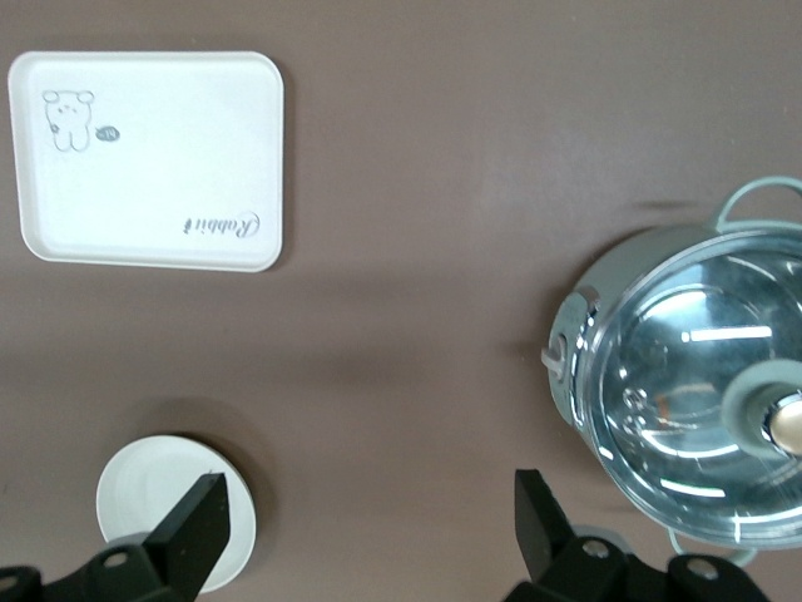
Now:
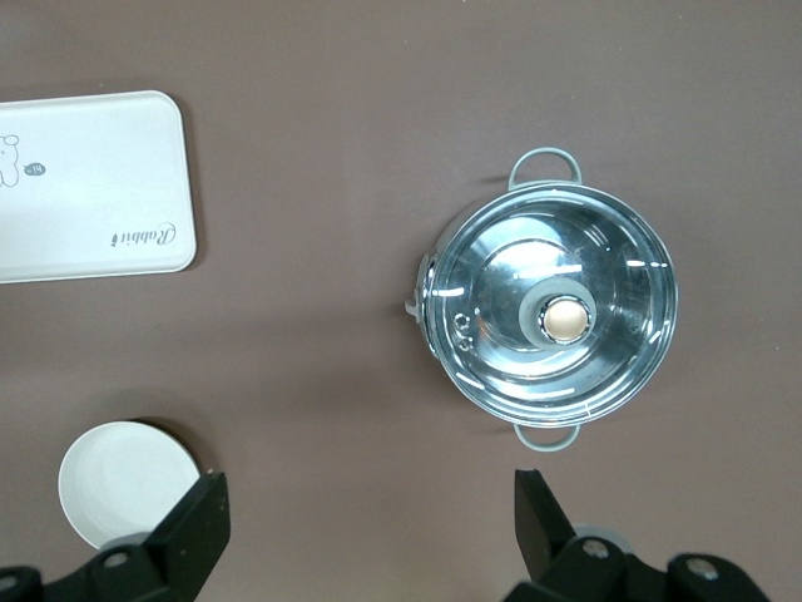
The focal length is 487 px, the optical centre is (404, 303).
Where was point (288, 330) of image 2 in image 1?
[378, 357]
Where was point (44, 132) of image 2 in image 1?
[123, 91]
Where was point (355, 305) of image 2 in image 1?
[463, 337]
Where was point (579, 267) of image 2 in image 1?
[767, 332]
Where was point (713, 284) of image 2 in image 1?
out of view
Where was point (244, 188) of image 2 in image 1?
[348, 182]
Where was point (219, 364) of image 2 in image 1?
[291, 385]
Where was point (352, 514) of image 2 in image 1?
[424, 579]
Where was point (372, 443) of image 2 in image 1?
[460, 501]
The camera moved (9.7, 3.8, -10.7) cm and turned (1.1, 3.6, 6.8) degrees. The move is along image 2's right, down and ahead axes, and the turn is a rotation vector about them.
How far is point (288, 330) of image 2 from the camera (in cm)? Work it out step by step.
Match in image 1: (378, 357)
Lens distortion: small
With the camera's turn undone = (378, 357) rotated by (-1.1, -3.6, -6.8) degrees = (354, 371)
Shift in x = 354 - 288 = 66 px
Pixels from centre = 354 - 404 = -50 px
Depth = (focal length · move right - pixels from centre · move ahead) / shift = (487 · 9.7 - (-50) · (-10.7)) / 66 = (4723.9 - 535) / 66 = 4188.9 / 66 = 63.5 cm
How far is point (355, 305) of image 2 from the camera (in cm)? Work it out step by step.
Match in image 1: (463, 337)
Lens distortion: small
With the camera's turn undone = (463, 337) rotated by (-1.1, -3.6, -6.8) degrees = (436, 341)
Shift in x = 436 - 355 = 81 px
Pixels from centre = 436 - 404 = 32 px
Depth = (focal length · move right - pixels from centre · move ahead) / shift = (487 · 9.7 - 32 · (-10.7)) / 81 = (4723.9 - (-342.4)) / 81 = 5066.3 / 81 = 62.5 cm
